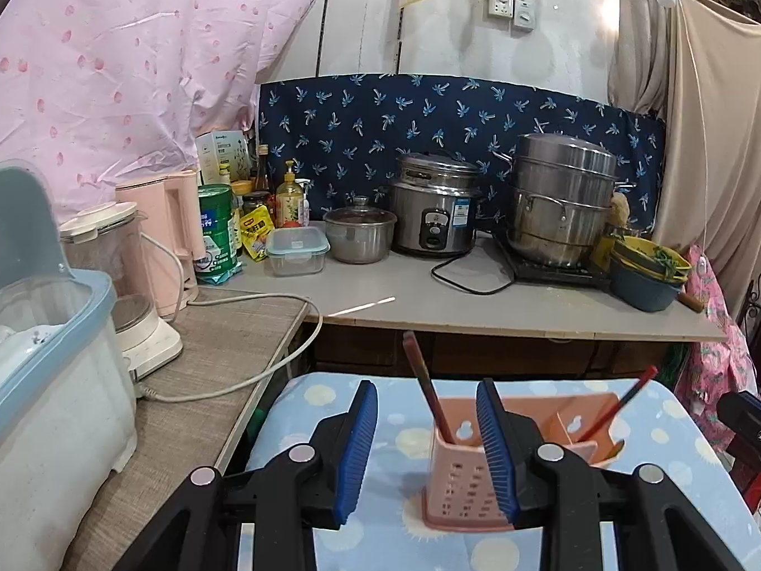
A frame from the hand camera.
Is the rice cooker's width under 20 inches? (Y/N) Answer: Y.
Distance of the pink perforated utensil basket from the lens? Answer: Roughly 10.8 inches.
